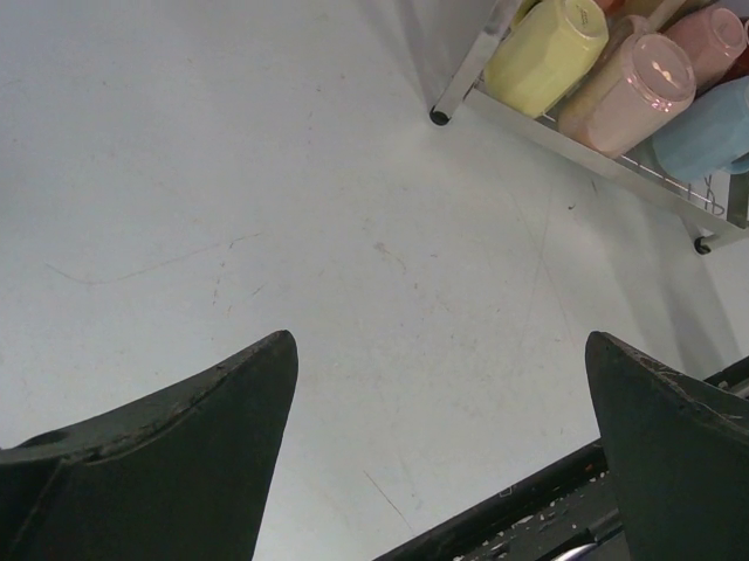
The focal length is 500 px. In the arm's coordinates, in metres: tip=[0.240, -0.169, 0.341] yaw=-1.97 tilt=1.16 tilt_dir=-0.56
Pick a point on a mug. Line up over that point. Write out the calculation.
Mug: at (639, 92)
Spot straight below the gripper: (315, 388)
Offset right in the picture ~ 0.254 m
Offset up in the picture ~ 0.257 m
Picture right, in the arm's axes = (cos(yaw), sin(yaw)) = (cos(-1.97), sin(-1.97)) = (-0.389, -0.921)
Picture up, in the arm's axes = (-sin(yaw), cos(yaw)) = (0.921, -0.389)
Move = offset right * picture right + offset up * picture up = 0.254 * (-0.389, -0.921) + 0.257 * (0.921, -0.389) = (0.138, -0.334) m
Goal = tip + move = (0.240, -0.169) + (0.138, -0.334) = (0.378, -0.503) m
Length of the move = sqrt(0.138**2 + (-0.334)**2) = 0.361 m
Lined up already (within 0.02 m)? 0.361 >= 0.02, so no
